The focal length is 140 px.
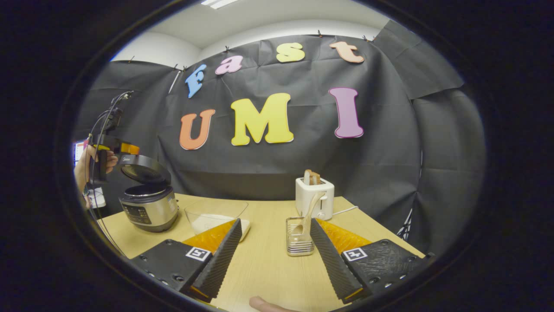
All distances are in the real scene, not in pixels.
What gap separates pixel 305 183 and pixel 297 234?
303 mm

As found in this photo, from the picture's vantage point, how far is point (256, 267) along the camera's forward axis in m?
0.259

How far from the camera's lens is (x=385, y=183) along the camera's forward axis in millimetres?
569

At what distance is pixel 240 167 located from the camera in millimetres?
761

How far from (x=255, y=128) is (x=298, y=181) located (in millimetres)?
383

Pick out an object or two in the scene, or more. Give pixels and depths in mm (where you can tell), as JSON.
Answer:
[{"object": "wooden spoon", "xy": [306, 216], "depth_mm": 345}, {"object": "wooden bench", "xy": [268, 277]}, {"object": "clear bowl", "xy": [216, 214]}, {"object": "wire chopstick holder", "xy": [299, 242]}, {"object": "white toaster", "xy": [304, 195], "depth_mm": 484}]

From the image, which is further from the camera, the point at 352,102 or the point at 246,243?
the point at 352,102

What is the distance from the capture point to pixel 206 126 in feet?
2.660

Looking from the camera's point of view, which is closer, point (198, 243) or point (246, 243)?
point (198, 243)

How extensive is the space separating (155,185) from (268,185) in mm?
552

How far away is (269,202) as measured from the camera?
750 millimetres

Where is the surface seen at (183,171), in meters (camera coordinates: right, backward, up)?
(-0.644, -0.868, -0.022)

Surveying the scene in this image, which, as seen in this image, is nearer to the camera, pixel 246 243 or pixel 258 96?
pixel 246 243

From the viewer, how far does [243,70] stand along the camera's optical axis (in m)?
0.724

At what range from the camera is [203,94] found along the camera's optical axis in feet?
2.679

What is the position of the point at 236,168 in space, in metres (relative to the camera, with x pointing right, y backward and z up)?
(-0.204, -0.767, 0.005)

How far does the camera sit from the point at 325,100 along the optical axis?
593mm

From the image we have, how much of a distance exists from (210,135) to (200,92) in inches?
17.28
